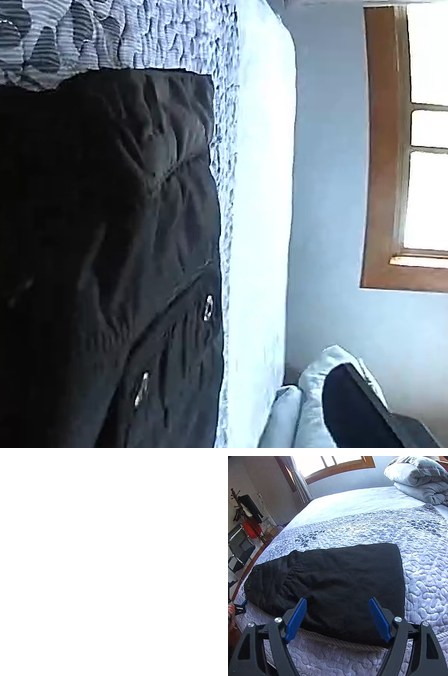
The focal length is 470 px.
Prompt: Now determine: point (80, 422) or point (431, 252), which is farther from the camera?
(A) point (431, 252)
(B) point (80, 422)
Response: (A) point (431, 252)

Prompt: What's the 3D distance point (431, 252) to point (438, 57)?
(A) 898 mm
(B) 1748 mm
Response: (A) 898 mm

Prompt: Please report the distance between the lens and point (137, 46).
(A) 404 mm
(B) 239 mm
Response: (B) 239 mm

